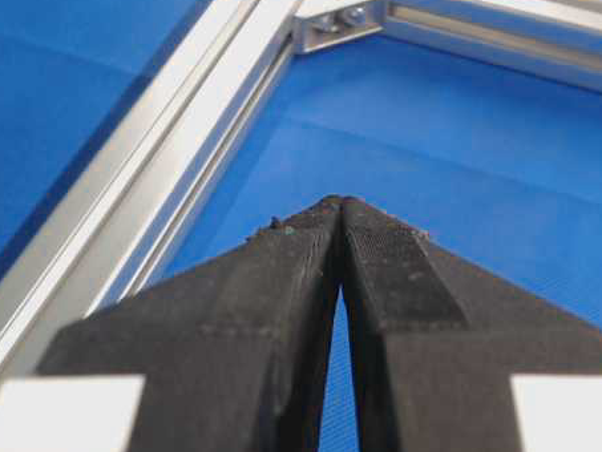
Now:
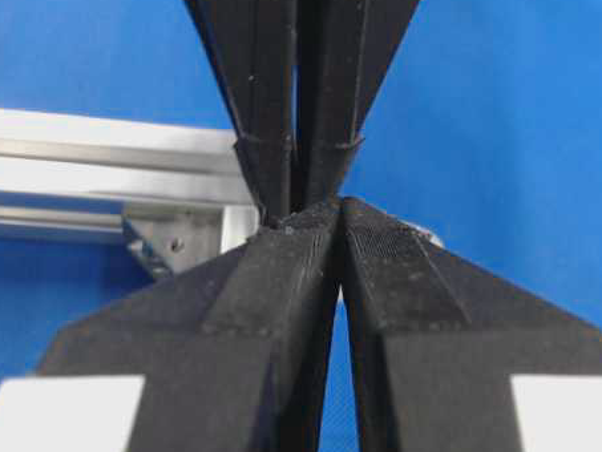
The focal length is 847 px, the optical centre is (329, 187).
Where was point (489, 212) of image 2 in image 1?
out of view
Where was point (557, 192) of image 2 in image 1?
out of view
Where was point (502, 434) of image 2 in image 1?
on the gripper
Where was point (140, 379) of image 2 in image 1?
on the gripper
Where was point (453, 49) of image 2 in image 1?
out of view
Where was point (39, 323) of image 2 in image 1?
out of view
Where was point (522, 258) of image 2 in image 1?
out of view
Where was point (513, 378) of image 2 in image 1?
on the gripper
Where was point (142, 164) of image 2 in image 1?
out of view
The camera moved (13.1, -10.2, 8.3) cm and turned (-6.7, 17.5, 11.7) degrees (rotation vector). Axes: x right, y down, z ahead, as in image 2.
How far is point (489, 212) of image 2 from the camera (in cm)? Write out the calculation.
Same point in image 1: out of view, so can't triangulate
Depth ≈ 30.5 cm
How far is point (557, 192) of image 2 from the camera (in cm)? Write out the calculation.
Same point in image 1: out of view, so can't triangulate
Depth ≈ 31.5 cm
